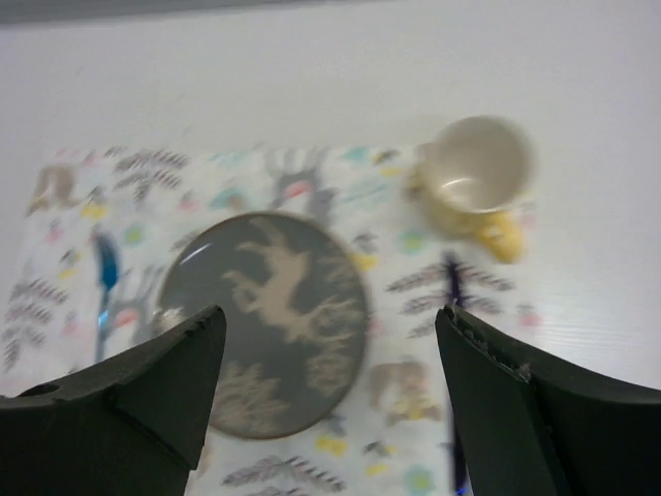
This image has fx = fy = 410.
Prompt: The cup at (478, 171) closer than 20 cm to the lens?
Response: No.

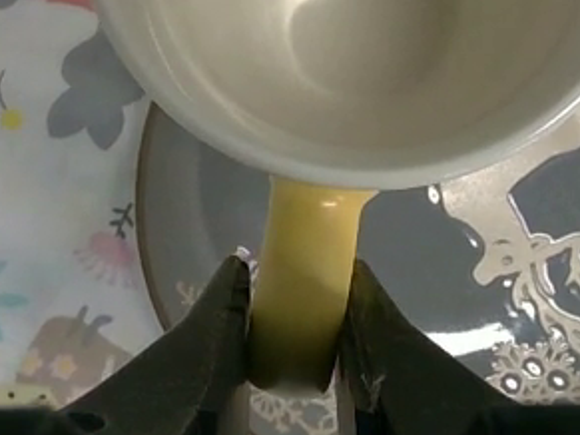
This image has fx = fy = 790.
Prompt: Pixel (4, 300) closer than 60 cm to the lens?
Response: Yes.

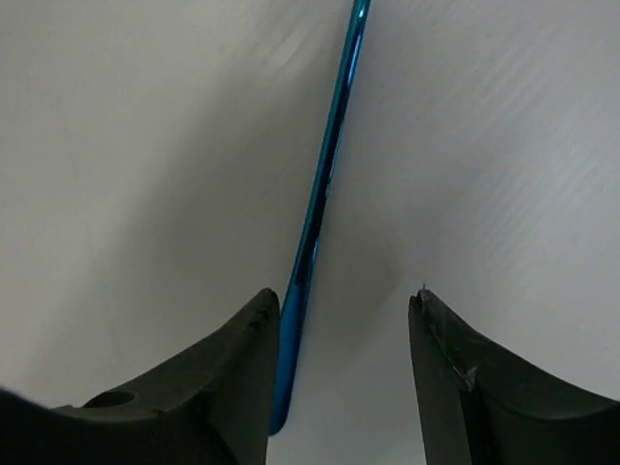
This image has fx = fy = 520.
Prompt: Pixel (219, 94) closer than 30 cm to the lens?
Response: Yes.

